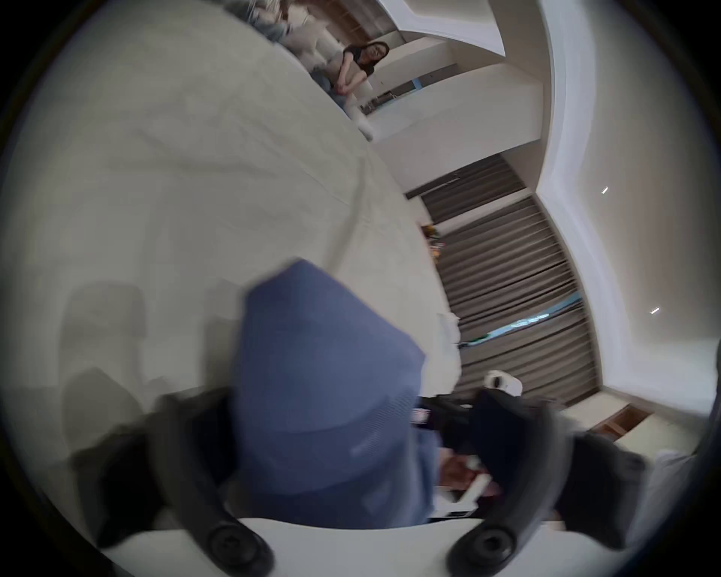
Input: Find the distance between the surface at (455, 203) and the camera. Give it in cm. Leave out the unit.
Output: 326.3
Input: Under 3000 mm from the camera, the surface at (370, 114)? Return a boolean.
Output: true
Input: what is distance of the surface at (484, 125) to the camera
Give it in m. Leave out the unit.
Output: 1.444
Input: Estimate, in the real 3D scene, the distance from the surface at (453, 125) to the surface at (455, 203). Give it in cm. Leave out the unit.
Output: 195.1
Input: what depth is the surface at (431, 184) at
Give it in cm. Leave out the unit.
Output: 355.2
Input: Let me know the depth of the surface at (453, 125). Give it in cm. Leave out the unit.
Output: 147.2
